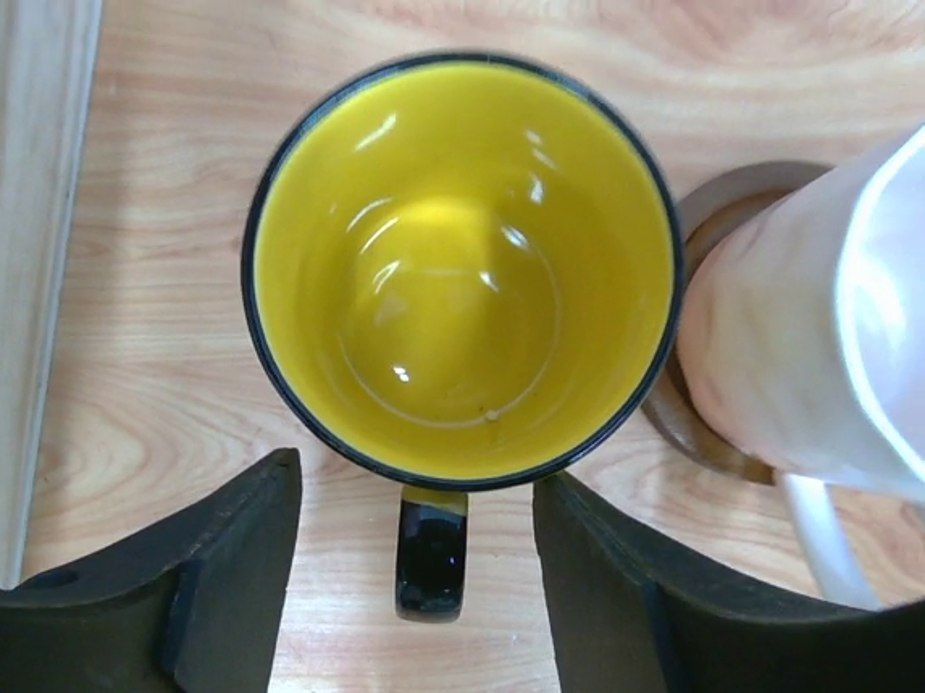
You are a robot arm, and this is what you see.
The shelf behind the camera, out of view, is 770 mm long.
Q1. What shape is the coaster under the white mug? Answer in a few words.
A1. Round, like a disc

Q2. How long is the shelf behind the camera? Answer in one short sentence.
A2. The shelf is 770 mm long.

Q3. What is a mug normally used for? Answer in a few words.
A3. Holding drinks

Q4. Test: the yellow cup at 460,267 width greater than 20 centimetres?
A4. nope

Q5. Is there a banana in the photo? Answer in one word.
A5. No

